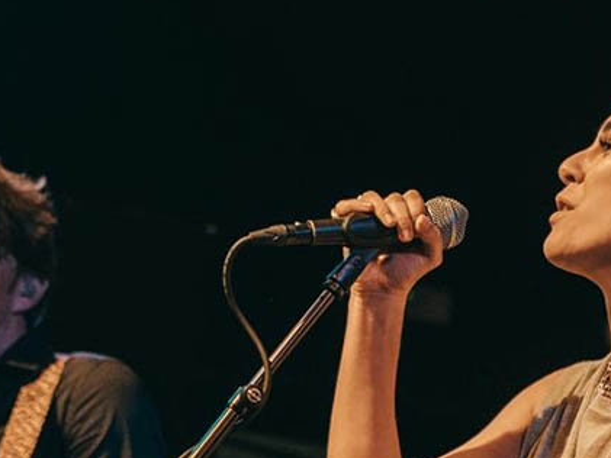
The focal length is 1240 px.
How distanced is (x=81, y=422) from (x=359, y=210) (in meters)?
1.23

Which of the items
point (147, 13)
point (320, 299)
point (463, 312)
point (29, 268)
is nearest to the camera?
point (320, 299)

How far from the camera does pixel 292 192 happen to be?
225 inches

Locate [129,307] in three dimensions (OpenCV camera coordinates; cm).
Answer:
(-82, 37, 575)

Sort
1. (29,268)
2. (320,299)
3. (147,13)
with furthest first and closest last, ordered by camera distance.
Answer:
(147,13), (29,268), (320,299)

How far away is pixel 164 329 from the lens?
19.1 ft

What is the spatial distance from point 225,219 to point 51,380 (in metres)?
2.79

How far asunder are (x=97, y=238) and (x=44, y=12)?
111cm

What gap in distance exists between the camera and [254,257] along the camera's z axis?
582 cm

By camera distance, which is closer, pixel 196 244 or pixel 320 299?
pixel 320 299

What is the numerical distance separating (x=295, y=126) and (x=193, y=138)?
46cm

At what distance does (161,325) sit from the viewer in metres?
5.81

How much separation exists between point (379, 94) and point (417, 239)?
3149mm

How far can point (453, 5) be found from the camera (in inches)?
189

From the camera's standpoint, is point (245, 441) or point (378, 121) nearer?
point (378, 121)

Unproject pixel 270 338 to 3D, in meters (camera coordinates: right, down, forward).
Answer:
(-0.16, 0.51, 5.75)

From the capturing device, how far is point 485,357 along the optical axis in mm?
5952

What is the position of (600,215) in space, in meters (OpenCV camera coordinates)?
(0.52, -0.02, 2.22)

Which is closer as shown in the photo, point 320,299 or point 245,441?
point 320,299

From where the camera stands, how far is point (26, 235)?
3535 millimetres

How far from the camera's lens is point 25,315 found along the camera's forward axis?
138 inches

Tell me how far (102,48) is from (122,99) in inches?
10.4

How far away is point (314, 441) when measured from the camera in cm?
629
